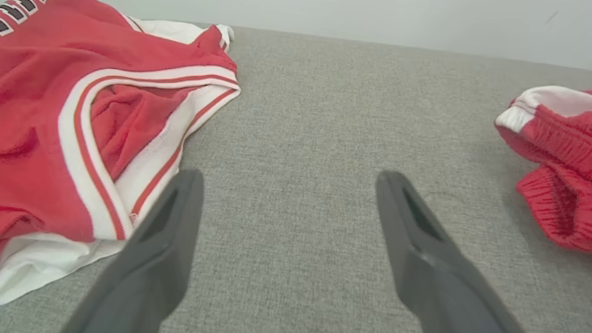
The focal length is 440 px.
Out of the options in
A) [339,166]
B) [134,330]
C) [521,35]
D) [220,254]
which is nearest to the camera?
[134,330]

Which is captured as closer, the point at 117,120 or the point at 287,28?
the point at 117,120

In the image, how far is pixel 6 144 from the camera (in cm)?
21.0

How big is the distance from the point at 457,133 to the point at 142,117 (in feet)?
0.67

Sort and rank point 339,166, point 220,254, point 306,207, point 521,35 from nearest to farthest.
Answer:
point 220,254 → point 306,207 → point 339,166 → point 521,35

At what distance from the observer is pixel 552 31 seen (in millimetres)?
601

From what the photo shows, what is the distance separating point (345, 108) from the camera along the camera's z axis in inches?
12.38

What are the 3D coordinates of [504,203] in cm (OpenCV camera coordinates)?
(11.7, 2.1, 24.6)

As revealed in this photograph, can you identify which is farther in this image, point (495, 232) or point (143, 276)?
point (495, 232)

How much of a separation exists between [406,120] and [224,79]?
13.5 cm

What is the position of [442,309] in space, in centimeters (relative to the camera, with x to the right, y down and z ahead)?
(2.5, 2.5, 7.5)

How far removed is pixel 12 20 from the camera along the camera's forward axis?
0.814 feet

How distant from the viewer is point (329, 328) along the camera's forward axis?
187mm

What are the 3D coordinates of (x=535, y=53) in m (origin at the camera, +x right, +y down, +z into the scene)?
(0.337, -0.160, 0.620)

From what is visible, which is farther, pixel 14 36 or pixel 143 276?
pixel 14 36

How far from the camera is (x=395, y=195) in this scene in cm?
9.8

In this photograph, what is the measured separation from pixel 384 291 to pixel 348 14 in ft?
1.65

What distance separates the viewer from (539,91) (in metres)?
0.24

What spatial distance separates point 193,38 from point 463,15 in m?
0.41

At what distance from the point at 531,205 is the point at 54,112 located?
10.00 inches

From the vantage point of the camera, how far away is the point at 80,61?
26.4cm

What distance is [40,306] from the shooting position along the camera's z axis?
0.616 ft

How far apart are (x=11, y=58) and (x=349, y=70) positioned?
24.7cm
